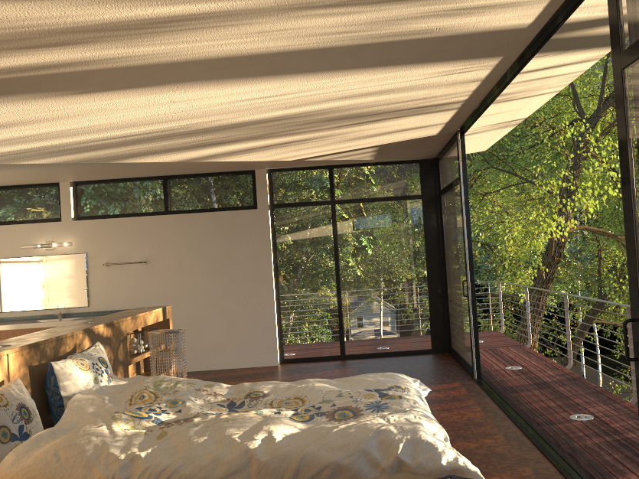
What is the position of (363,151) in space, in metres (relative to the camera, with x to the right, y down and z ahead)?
(0.44, -0.88, 6.74)

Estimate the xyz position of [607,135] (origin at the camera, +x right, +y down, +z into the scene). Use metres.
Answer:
(7.08, -2.55, 16.18)

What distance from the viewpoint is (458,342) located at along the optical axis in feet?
25.2

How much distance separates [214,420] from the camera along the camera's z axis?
307 cm

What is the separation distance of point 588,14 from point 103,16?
2.50 m

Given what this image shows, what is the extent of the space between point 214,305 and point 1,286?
8.67ft

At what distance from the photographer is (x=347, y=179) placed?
865 centimetres

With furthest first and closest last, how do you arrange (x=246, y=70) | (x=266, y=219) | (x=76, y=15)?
(x=266, y=219) → (x=246, y=70) → (x=76, y=15)

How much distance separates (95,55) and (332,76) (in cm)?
138

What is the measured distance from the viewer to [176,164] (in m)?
5.72

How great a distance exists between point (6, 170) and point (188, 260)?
3853mm

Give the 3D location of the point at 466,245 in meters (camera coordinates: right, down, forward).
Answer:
(1.47, 0.06, 6.68)

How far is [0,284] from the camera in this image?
8.73 meters

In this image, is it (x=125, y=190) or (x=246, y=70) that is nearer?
(x=246, y=70)

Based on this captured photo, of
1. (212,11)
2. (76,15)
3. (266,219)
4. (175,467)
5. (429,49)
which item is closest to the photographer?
(76,15)

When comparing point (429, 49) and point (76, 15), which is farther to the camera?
point (429, 49)

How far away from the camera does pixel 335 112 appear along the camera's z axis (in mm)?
4613

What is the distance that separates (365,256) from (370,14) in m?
5.92

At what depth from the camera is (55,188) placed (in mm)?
8832

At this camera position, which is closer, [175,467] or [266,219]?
[175,467]

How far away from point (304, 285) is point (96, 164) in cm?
424

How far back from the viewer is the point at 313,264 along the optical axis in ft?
28.4

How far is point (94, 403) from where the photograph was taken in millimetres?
3514
